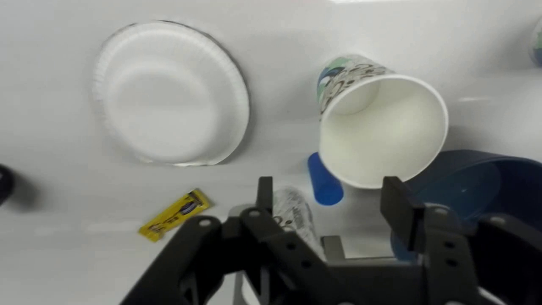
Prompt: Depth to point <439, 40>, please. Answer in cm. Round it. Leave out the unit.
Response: 29

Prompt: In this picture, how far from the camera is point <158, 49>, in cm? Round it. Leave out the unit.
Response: 27

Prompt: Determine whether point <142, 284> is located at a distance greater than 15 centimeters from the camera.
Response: no

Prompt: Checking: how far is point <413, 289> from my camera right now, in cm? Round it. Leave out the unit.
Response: 9

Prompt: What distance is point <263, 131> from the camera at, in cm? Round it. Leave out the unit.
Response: 34

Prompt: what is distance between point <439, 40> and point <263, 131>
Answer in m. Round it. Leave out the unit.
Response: 0.19

